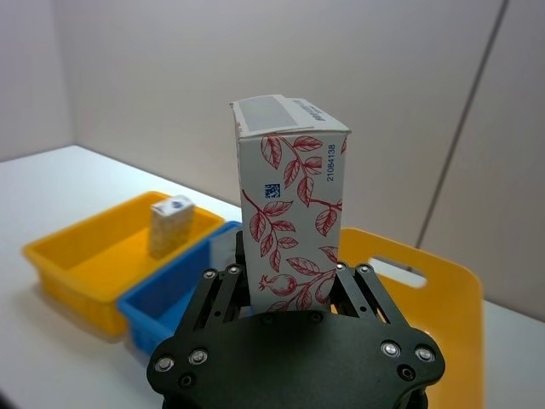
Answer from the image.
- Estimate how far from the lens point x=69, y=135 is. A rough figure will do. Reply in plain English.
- Estimated at 96 cm.
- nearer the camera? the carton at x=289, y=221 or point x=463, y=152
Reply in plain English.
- Should be the carton at x=289, y=221.
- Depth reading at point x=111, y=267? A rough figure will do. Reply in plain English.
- Approximately 54 cm.
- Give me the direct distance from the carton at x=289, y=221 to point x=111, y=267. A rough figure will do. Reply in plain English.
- Close to 51 cm.
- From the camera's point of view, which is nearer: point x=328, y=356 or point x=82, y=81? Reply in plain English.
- Looks like point x=328, y=356.
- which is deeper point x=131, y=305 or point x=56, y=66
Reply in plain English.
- Point x=56, y=66 is further.
